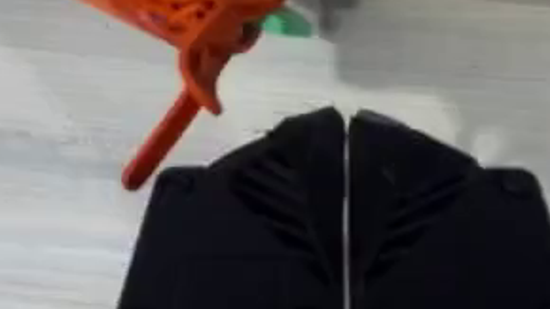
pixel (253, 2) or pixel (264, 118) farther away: pixel (264, 118)
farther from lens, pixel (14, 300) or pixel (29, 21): pixel (14, 300)
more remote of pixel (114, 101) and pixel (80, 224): pixel (80, 224)
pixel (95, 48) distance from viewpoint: 30 cm
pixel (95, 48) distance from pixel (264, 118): 8 cm
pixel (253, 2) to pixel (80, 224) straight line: 20 cm
